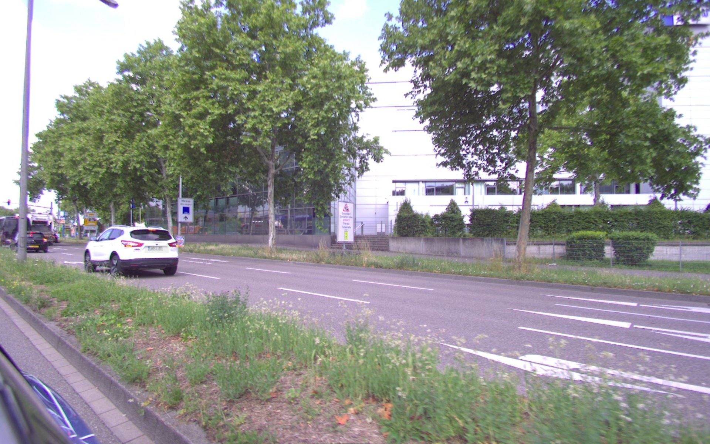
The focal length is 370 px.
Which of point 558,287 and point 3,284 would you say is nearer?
point 3,284

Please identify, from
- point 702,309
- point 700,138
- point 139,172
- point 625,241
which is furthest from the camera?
point 139,172

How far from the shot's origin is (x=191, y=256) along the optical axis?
9.80 metres

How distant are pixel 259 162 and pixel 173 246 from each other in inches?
511

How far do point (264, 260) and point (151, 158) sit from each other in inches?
576

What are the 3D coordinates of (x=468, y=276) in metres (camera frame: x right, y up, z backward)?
(4.07, -1.85, -12.64)

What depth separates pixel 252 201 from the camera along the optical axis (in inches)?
1966

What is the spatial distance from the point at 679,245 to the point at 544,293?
1190 cm

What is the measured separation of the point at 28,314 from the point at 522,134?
1588 cm

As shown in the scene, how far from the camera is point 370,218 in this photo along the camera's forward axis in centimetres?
1712

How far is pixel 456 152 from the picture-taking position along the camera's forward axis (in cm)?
5371

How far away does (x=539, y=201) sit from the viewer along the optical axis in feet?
153

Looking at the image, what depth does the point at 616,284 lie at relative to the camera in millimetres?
9942

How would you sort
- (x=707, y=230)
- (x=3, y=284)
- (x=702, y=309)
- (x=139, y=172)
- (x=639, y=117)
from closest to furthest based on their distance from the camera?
(x=702, y=309)
(x=3, y=284)
(x=639, y=117)
(x=707, y=230)
(x=139, y=172)

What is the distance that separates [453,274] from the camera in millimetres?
13043

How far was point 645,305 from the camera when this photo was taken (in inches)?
323

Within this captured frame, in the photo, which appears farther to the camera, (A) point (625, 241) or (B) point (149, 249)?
(A) point (625, 241)

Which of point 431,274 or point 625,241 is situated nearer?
point 431,274

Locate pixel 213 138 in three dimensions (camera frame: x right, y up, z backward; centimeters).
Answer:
(-627, 367, -1701)

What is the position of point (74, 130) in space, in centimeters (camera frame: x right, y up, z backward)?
(-2702, 867, -3624)

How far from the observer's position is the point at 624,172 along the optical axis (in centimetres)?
2982

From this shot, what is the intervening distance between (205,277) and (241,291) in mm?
1678

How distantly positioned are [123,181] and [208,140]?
57.5 ft
